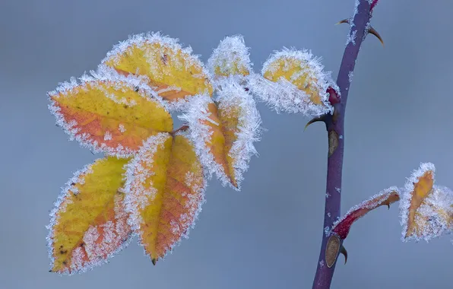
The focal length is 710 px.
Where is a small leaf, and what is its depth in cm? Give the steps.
Pixel: (164, 192)
Edges: (153, 262), (170, 134)
Apparent size = √((170 − 153)² + (262 − 134)²) = 129 px
Real size ≈ 2.6 cm
Depth = focal length × real size ÷ apparent size = 710 × 2.6 ÷ 129 = 14.3 cm
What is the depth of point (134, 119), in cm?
14.6
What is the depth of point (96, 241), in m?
0.143
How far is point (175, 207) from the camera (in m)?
0.144
